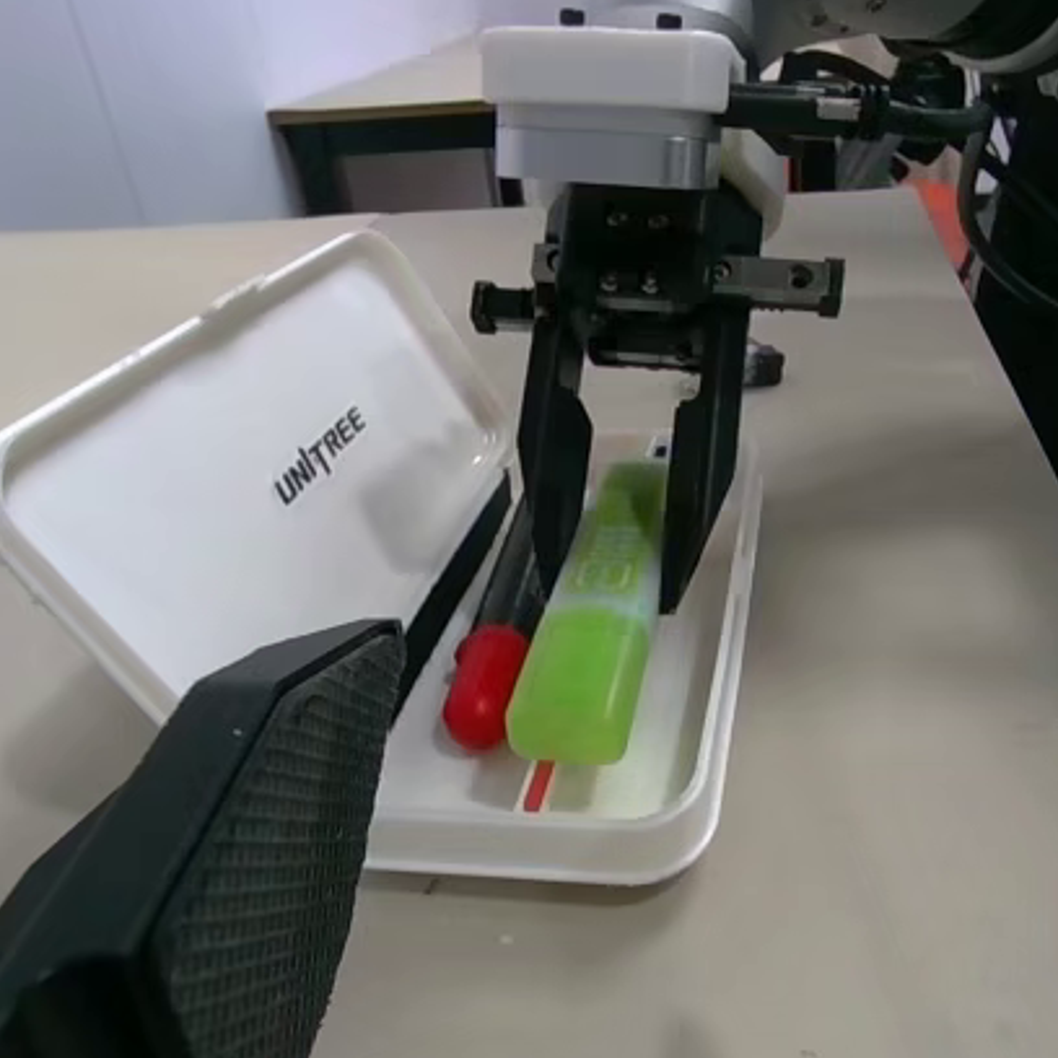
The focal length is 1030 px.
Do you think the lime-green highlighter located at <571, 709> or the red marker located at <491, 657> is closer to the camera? the lime-green highlighter
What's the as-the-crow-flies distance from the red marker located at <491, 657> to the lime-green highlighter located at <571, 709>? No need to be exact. approximately 0.04m
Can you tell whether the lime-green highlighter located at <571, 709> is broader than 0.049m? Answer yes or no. no
